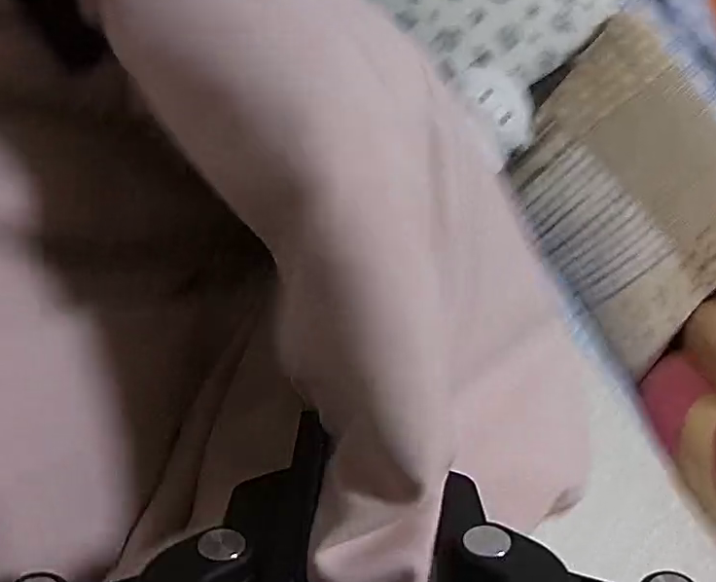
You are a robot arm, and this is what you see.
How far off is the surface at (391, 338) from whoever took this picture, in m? Approximately 0.091 m.
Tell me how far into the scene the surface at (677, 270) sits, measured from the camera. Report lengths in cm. Approximately 72.1 cm.
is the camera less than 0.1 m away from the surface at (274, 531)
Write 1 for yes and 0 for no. 1
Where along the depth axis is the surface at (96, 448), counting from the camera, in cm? Approximately 11.2 cm.
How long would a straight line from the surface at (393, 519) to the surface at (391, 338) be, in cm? Approximately 2.7 cm.
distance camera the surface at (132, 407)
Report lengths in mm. Approximately 123 mm.
